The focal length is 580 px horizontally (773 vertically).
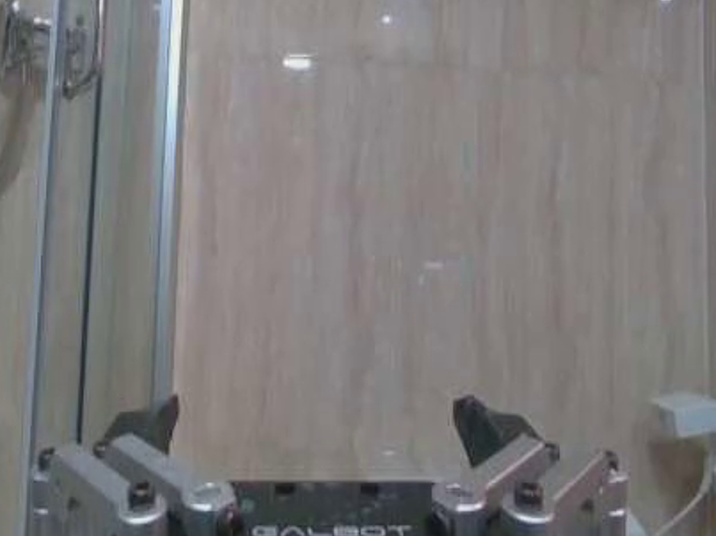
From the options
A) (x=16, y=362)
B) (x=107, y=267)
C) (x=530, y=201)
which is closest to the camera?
(x=107, y=267)

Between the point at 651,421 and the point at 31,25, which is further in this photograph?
the point at 651,421

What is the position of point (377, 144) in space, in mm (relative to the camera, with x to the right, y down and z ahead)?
(33, -187, 1162)

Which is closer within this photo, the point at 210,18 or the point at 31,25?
the point at 31,25

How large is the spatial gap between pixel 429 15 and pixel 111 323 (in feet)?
2.500

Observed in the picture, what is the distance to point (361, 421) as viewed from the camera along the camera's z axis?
1.140 metres

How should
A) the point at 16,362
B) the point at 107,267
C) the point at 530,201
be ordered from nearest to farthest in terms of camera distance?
the point at 107,267 < the point at 16,362 < the point at 530,201

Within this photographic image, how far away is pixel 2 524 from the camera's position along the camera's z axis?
0.971 meters

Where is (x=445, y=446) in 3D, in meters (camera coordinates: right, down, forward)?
(0.162, 0.259, 1.156)

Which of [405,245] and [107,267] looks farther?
[405,245]

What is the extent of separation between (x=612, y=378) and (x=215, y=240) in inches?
31.90

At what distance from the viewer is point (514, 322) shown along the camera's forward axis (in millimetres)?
1184

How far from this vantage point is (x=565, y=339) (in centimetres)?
119.3

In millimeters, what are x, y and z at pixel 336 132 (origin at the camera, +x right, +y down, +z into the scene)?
(-48, -206, 1156)

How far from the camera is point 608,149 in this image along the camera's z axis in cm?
120.5

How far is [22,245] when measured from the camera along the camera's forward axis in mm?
1053

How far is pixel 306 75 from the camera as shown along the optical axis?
1.153 m

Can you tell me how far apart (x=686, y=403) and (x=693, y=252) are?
0.785 ft

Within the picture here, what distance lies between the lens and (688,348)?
120.9cm

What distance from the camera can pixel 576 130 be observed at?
1200 millimetres

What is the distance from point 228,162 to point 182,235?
0.475 feet

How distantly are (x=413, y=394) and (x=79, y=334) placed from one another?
2.102ft

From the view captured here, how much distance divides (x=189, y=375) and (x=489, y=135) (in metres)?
0.698
